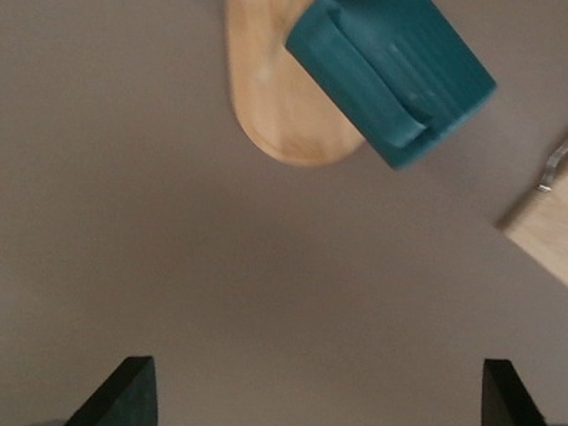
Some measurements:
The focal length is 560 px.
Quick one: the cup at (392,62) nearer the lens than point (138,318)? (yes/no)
yes

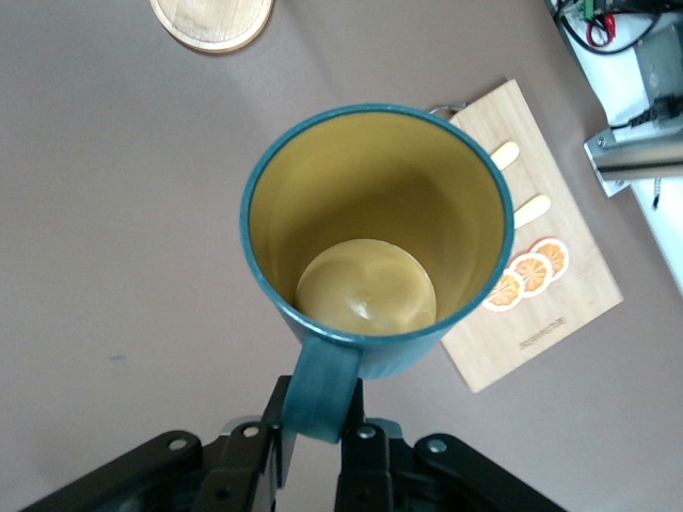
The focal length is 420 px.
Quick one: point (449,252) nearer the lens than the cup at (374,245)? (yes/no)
yes

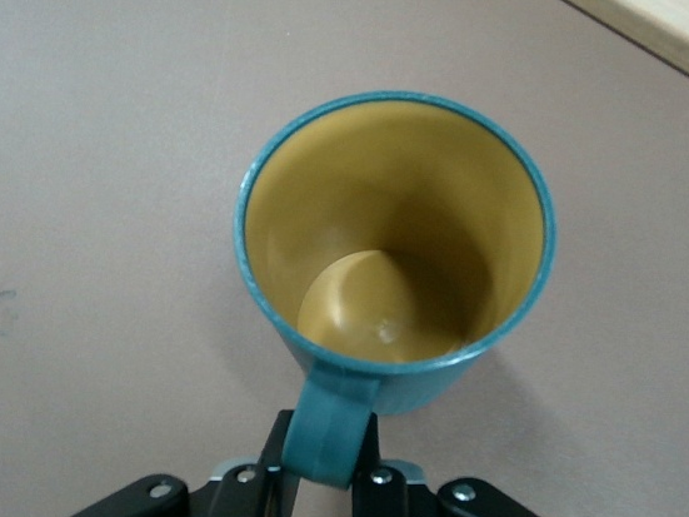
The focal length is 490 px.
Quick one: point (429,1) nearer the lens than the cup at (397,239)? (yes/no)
no

